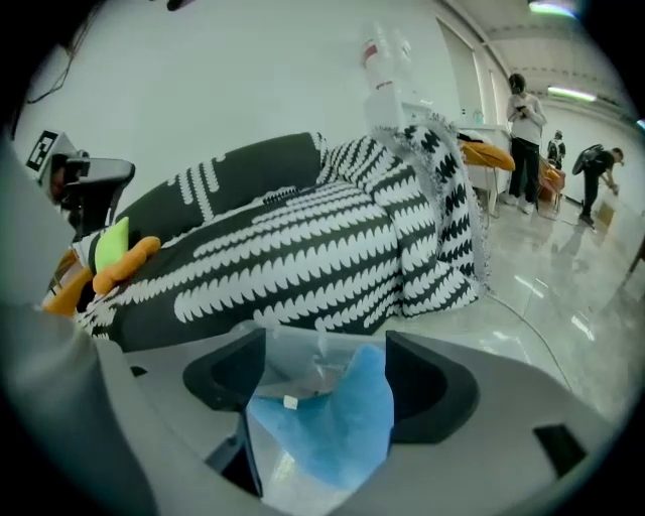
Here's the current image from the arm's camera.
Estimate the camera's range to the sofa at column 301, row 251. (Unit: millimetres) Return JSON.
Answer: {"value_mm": 239}
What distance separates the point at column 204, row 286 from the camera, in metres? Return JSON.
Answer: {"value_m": 0.207}
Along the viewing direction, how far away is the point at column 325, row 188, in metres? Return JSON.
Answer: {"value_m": 0.460}
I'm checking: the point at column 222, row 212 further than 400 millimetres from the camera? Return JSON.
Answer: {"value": true}
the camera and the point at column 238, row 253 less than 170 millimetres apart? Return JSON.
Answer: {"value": false}
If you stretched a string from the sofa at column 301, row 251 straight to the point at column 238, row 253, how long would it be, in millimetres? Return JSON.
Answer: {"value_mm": 110}
